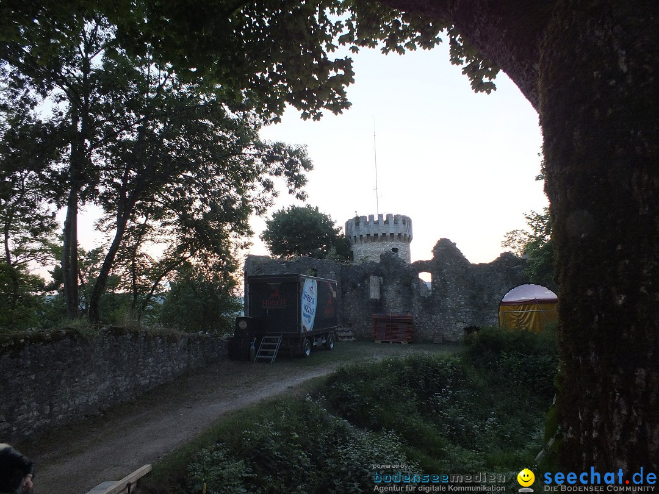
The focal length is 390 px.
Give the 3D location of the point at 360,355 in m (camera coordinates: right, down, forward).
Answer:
(1.17, 4.11, 14.99)

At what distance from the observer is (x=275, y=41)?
16.7ft

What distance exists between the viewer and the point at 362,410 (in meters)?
9.12

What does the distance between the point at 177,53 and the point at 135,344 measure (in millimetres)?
6636

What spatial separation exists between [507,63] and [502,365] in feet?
37.8

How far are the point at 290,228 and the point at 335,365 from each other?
27447 mm

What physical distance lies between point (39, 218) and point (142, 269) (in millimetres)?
5146

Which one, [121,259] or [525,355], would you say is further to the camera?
[121,259]

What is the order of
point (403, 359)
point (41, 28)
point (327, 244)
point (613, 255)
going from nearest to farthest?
point (613, 255), point (41, 28), point (403, 359), point (327, 244)

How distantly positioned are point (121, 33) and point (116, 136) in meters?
6.48

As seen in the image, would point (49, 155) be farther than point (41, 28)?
Yes

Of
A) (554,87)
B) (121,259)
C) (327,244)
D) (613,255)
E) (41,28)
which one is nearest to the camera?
(613,255)

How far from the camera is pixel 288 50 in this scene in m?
5.16

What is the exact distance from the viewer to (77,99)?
1065cm

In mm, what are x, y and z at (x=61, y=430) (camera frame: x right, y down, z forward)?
(-4637, 3171, 6828)

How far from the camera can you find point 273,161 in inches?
532

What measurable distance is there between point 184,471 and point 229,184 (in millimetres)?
9777

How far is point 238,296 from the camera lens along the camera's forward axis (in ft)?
60.3

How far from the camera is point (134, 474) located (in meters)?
4.91

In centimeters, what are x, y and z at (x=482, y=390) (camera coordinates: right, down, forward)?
(440, 413, 1136)

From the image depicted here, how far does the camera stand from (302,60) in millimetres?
5355

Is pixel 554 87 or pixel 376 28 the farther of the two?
pixel 376 28

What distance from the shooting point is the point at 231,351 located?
45.3ft
